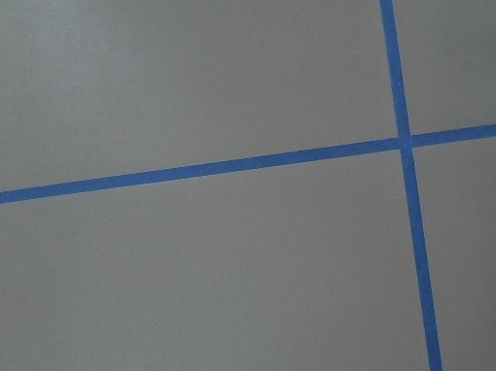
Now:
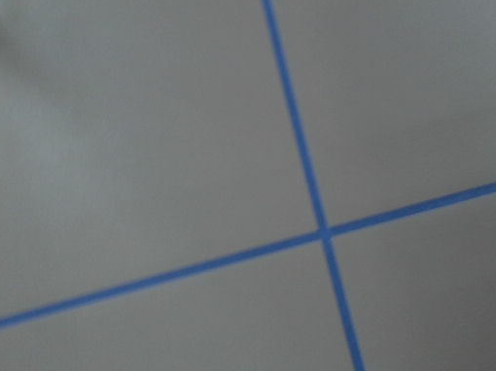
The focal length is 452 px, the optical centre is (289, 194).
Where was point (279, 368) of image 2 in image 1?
[329, 292]
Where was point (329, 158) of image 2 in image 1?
[425, 49]
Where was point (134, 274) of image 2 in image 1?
[165, 161]
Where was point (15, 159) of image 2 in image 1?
out of view
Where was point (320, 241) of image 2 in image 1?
[399, 149]
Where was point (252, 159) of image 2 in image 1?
[327, 37]
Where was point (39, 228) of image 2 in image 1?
[50, 90]
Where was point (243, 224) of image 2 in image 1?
[307, 118]
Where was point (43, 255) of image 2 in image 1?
[53, 124]
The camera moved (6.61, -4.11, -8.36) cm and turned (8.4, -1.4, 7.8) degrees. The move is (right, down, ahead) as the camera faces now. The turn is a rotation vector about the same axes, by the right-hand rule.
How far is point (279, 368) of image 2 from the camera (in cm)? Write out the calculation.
In image 1: (329, 292)
Lens distortion: small
Without the rotation = (329, 292) rotated by (-8.4, 1.4, -7.8) degrees = (360, 357)
Disparity in x = 360 − 279 = 81 px
Pixels from centre = 360 − 289 = 71 px
Depth = (focal length × move right − pixels from centre × move ahead) ÷ disparity = (452 × 6.61 − 71 × (-8.36)) ÷ 81 = (2987.72 − (-593.56)) ÷ 81 = 3581.28 ÷ 81 = 44.2 cm
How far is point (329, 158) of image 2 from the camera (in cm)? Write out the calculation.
In image 1: (425, 49)
Lens distortion: small
Without the rotation = (425, 49) rotated by (-8.4, 1.4, -7.8) degrees = (416, 101)
Disparity in x = 416 − 329 = 87 px
Pixels from centre = 416 − 289 = 127 px
Depth = (focal length × move right − pixels from centre × move ahead) ÷ disparity = (452 × 6.61 − 127 × (-8.36)) ÷ 87 = (2987.72 − (-1061.72)) ÷ 87 = 4049.44 ÷ 87 = 46.5 cm
